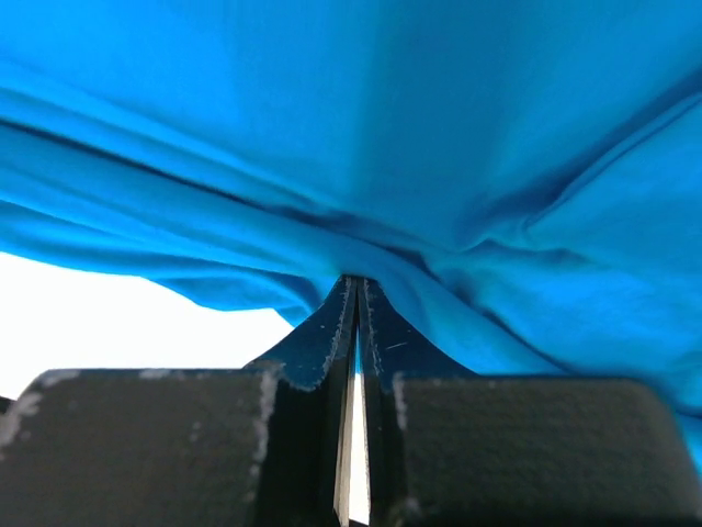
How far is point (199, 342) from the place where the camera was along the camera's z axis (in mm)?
231

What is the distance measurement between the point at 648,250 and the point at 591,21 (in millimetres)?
65

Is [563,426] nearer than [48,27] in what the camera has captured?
Yes

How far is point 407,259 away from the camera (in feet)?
0.49

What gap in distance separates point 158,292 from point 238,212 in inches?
3.98

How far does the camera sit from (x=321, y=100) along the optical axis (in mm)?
117

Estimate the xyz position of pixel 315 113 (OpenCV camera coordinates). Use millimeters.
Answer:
(-12, -39, 119)

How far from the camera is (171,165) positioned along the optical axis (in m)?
0.14

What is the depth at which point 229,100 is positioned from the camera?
4.71 inches

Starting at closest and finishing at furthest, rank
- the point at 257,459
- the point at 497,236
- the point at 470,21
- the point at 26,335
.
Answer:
the point at 257,459, the point at 470,21, the point at 497,236, the point at 26,335

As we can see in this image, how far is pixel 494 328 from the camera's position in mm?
158

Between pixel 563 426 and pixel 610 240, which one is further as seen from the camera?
pixel 610 240

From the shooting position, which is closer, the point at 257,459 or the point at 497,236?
the point at 257,459

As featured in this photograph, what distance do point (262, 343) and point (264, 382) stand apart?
192 mm

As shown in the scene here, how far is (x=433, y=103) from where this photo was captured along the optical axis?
114 mm

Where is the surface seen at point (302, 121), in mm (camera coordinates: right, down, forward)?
(-16, -37, 121)

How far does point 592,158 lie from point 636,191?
14mm

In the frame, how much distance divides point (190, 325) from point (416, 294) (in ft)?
0.43

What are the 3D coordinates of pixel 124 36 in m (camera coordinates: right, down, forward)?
(-0.063, -0.058, 0.115)

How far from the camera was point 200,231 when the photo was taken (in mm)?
143

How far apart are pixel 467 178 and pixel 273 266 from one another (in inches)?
2.81

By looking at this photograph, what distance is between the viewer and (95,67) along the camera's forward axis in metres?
0.12

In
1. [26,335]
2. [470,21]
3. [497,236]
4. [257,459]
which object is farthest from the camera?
[26,335]
